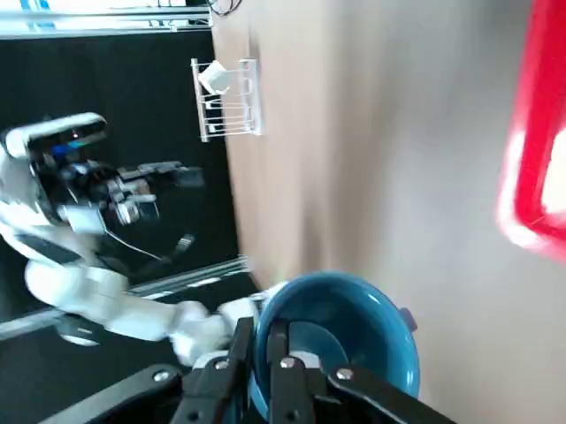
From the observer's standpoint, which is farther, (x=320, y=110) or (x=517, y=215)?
(x=320, y=110)

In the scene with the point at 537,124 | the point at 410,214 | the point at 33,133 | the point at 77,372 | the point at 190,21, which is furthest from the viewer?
the point at 190,21

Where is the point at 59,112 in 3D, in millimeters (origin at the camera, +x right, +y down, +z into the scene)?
(-891, -401, 1347)

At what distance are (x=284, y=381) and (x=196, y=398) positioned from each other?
2.6 cm

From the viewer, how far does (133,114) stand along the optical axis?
57.23 inches

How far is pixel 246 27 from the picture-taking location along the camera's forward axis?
3.408 feet

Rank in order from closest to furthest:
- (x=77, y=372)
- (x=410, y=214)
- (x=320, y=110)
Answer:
(x=410, y=214) < (x=320, y=110) < (x=77, y=372)

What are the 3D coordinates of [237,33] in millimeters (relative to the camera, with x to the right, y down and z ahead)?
(-155, -598, 1126)

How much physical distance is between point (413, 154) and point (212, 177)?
1269mm

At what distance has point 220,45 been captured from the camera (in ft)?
4.383

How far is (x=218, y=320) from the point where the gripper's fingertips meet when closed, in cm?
94.7

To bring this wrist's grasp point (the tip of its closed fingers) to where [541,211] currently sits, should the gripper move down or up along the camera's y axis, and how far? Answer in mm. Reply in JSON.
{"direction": "up", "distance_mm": 57}

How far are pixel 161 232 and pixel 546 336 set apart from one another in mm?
1535

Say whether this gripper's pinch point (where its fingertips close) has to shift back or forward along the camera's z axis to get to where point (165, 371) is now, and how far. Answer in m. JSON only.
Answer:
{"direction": "back", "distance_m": 0.050}

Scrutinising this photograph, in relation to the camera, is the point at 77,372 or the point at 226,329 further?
the point at 77,372

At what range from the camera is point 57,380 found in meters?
1.228

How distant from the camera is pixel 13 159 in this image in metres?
0.454

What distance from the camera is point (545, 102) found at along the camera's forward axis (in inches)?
12.36

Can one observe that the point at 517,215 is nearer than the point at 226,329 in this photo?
Yes

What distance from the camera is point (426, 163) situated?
0.491 metres

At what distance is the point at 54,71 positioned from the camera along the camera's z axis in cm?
130.7

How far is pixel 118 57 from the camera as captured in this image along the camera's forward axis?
138.2 centimetres

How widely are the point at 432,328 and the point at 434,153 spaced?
284 mm

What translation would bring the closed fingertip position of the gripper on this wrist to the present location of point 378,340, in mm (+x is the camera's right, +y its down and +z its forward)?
(54, 6, 8)

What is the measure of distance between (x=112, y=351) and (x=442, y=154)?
1359 millimetres

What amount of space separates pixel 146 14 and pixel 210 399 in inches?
64.36

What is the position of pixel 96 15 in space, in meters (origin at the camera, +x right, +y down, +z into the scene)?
(-0.730, -0.773, 1.323)
